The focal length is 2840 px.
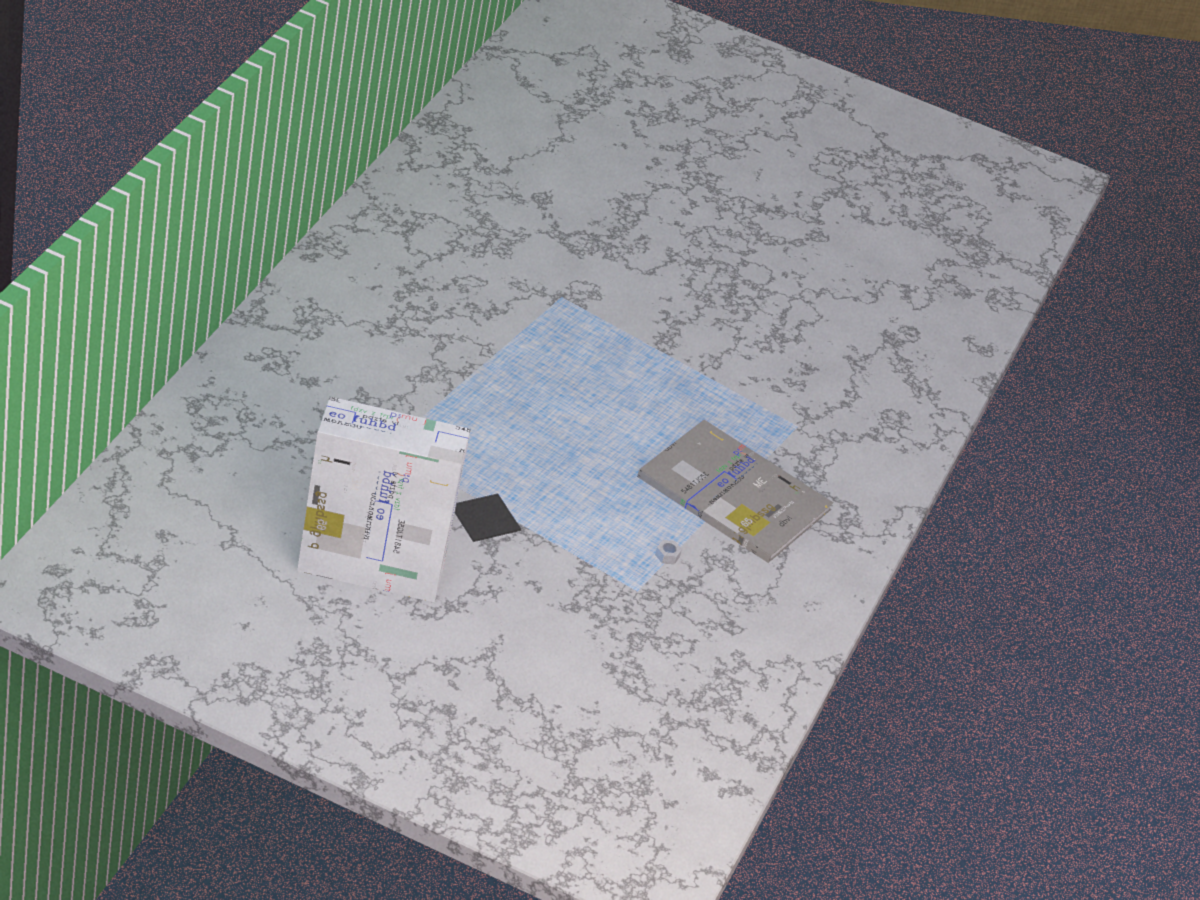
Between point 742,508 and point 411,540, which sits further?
point 742,508

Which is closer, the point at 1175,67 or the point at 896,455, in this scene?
the point at 896,455

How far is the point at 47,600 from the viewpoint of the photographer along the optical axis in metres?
3.08

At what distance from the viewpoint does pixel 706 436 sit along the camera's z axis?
3.45 m

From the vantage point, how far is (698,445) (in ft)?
11.27

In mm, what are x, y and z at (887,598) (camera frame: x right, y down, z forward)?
(470, 243, 4650)

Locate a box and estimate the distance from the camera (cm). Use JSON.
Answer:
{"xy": [382, 498], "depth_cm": 308.7}

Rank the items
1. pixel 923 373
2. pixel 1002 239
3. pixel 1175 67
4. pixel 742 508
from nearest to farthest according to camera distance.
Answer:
pixel 742 508
pixel 923 373
pixel 1002 239
pixel 1175 67

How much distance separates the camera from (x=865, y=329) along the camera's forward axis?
3.68 meters

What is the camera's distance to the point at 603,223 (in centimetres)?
374.7

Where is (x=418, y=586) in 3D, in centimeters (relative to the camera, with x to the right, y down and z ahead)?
(-20.2, 15.2, 316.6)

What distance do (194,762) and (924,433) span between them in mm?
1231

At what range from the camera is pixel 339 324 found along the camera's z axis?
11.494 feet

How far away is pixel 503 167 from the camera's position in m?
3.80

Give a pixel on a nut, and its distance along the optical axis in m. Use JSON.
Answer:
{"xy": [669, 548], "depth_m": 3.303}

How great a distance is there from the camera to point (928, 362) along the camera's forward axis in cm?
365.1

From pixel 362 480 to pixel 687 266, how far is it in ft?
2.58

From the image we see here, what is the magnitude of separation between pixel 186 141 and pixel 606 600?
2.285 ft

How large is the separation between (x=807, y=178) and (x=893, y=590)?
99.3 cm
